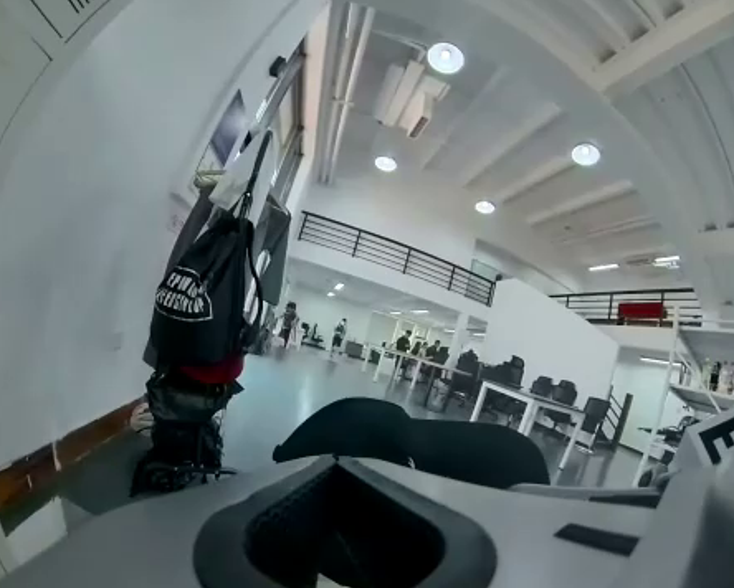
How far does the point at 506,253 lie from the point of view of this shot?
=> 789.1 centimetres
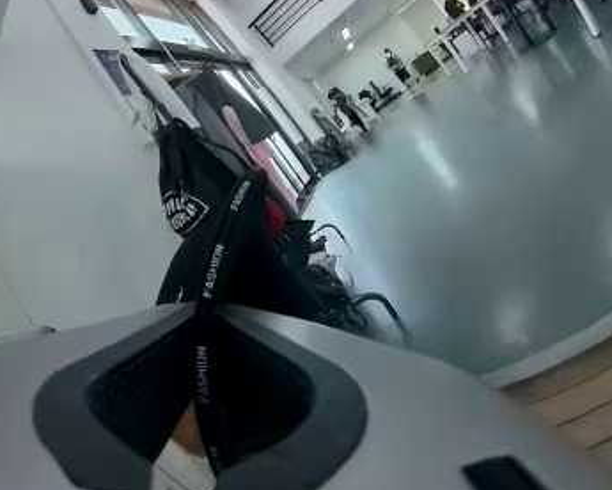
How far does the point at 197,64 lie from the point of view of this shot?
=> 285.3 centimetres
